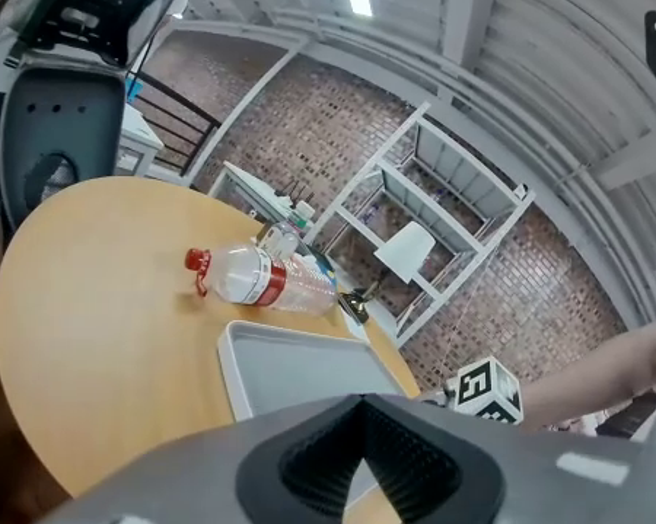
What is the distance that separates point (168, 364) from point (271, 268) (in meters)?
0.212

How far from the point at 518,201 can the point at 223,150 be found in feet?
10.129

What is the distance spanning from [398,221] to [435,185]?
1.619 feet

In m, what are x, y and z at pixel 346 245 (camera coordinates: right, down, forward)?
(0.170, -0.161, 2.075)

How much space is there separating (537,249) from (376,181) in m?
1.636

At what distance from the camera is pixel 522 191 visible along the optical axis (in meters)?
1.072

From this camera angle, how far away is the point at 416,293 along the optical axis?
6.146 ft

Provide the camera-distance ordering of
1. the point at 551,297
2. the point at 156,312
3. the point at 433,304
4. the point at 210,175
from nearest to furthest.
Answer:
the point at 156,312 < the point at 433,304 < the point at 551,297 < the point at 210,175

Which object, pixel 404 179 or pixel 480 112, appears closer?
pixel 404 179

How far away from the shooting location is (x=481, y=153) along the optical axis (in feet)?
5.603

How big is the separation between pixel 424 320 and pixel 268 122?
8.742 feet

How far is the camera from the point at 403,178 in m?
1.336

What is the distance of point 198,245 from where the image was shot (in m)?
0.449

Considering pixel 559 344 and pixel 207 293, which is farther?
pixel 559 344

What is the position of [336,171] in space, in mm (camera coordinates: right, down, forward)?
(68, -912, 2147)

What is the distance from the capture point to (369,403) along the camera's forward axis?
86 mm

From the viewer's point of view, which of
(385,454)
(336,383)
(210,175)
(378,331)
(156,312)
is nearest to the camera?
(385,454)

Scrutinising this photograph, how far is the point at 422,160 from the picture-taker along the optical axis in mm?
1818

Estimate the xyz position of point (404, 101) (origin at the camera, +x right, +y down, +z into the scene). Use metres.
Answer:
(0.736, -1.696, 1.962)

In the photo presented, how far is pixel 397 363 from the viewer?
0.651 m

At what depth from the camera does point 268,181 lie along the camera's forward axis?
2.370 meters

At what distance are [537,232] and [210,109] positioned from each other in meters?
4.138

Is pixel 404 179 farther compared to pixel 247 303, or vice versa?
pixel 404 179
